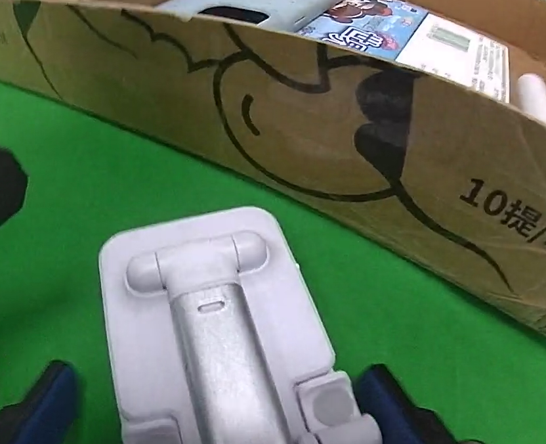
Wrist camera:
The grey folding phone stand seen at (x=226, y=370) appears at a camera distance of 4 in.
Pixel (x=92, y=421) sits 4 in from the camera.
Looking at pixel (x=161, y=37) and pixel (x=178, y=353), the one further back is pixel (x=161, y=37).
